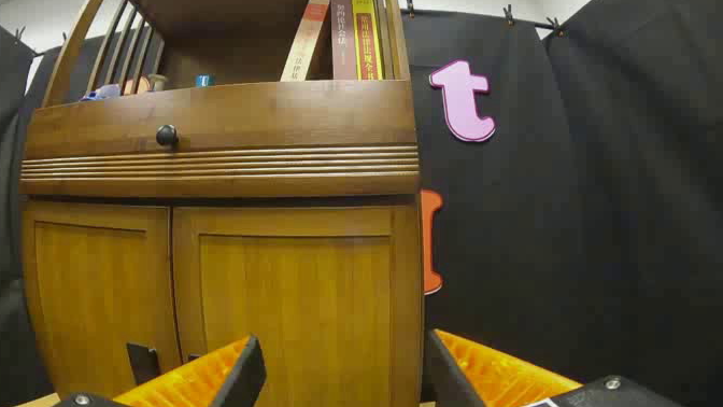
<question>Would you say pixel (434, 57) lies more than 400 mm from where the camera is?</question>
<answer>yes</answer>
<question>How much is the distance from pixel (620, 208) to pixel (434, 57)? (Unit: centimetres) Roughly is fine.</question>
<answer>79 cm or so.</answer>
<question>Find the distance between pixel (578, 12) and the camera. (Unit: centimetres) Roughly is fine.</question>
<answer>It's about 87 cm away.</answer>
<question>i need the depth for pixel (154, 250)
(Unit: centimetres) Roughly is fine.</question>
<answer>It's about 35 cm away.</answer>
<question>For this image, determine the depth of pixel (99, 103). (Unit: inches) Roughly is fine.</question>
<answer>I'd say 14 in.</answer>
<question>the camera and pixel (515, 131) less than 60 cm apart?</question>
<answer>no</answer>
